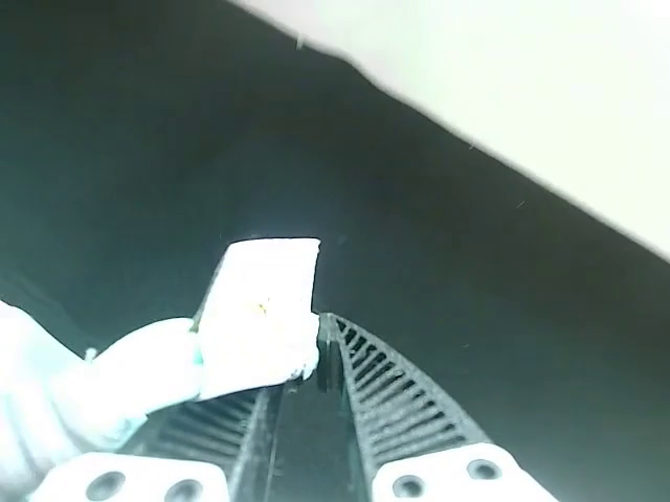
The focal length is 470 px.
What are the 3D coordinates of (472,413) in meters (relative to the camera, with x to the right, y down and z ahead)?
(0.080, 0.105, 0.306)

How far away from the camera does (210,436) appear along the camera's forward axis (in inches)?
3.49

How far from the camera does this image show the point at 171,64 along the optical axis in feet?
1.390

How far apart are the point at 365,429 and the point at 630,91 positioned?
34.2 cm

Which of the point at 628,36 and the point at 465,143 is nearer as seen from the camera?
the point at 628,36

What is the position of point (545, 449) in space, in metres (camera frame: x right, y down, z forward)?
(0.126, 0.126, 0.302)

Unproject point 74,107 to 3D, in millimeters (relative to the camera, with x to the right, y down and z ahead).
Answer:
(-223, -118, 385)

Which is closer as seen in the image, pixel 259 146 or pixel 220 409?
pixel 220 409

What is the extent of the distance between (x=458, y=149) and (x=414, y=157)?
0.044m

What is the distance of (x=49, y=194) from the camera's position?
1.121ft

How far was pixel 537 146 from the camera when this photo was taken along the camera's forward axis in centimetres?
41.1

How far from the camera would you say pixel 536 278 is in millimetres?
366

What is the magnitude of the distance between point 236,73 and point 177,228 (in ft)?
0.558

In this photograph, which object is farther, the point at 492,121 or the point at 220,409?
the point at 492,121

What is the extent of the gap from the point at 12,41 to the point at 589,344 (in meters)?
0.536

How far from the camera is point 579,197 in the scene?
41.2 cm

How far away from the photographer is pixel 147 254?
328 mm

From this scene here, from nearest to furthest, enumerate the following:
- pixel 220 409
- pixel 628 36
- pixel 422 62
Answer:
pixel 220 409
pixel 628 36
pixel 422 62

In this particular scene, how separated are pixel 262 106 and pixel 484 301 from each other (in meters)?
0.249

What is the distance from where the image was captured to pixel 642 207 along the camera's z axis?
390 millimetres

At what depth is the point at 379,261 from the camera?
1.151 ft

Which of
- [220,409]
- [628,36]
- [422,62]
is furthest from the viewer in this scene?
[422,62]

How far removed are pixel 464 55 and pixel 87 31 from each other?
337mm
